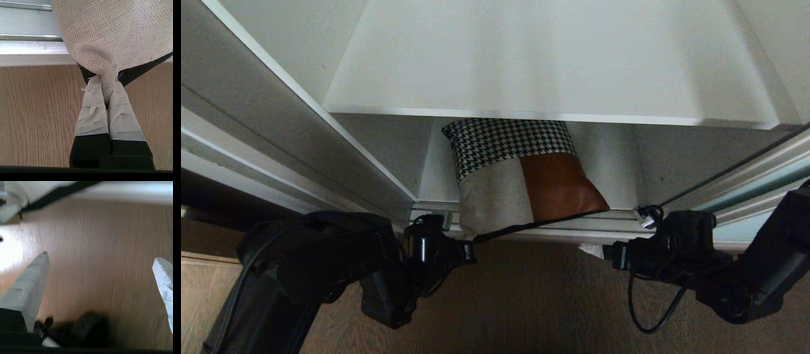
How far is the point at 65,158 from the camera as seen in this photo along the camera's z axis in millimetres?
302

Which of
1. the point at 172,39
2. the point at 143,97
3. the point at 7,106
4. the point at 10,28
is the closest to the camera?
the point at 172,39

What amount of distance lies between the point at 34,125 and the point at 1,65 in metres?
0.12

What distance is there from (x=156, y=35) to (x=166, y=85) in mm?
276

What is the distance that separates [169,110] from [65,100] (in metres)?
0.26

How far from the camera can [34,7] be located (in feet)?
0.68

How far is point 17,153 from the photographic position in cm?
27.3

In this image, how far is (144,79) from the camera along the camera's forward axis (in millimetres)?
355

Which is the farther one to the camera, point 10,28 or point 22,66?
point 22,66

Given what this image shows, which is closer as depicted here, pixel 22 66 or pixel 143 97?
pixel 22 66

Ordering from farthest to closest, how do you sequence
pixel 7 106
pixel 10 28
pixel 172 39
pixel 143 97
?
pixel 143 97, pixel 7 106, pixel 10 28, pixel 172 39

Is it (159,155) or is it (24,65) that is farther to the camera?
(159,155)

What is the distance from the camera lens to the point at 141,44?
0.458 ft

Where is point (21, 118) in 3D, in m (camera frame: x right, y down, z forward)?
(-0.114, 0.056, 0.273)

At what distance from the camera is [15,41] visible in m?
0.20

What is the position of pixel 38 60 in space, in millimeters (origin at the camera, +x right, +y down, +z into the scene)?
(-76, -41, 249)

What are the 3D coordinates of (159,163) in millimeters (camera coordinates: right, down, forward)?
(183, 192, 383)

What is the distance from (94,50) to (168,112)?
1.122 ft

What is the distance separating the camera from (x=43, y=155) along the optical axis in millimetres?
288

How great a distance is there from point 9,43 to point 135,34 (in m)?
0.16

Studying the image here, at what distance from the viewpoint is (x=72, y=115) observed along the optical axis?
0.30 meters

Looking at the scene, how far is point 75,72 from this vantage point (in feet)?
0.99

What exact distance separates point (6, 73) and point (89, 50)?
19.5 centimetres
